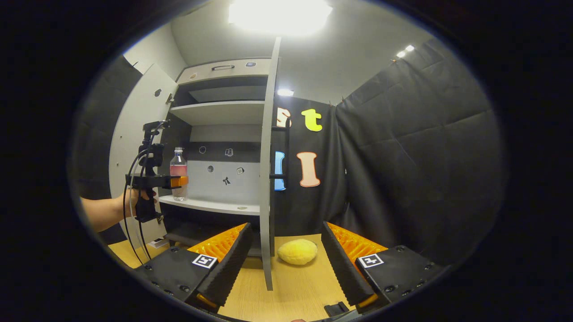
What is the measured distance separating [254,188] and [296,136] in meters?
0.649

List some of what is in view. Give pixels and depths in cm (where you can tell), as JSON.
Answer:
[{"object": "wooden table", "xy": [278, 295]}, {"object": "bottle", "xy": [178, 167], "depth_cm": 47.5}, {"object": "round yellow coaster", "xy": [297, 251], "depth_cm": 59.2}]

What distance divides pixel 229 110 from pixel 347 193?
116.4 centimetres

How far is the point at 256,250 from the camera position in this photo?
59.4 centimetres

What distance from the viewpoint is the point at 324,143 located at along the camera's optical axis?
125.4 centimetres

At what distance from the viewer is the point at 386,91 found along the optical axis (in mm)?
748

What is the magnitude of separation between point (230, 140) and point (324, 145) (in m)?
0.821

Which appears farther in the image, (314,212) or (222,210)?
(314,212)

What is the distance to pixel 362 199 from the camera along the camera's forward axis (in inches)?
38.89

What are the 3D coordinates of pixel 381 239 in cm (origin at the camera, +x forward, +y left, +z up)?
(73.6, -68.1, -62.0)

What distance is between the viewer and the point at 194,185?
0.722m

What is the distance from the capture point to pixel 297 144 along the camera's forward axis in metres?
1.180

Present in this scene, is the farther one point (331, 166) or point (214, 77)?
point (331, 166)

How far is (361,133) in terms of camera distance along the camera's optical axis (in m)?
1.055

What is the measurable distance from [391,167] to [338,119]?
80.7 centimetres

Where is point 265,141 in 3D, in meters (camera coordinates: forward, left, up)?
(0.240, 0.036, 0.044)

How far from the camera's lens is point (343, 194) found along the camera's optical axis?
3.855 ft
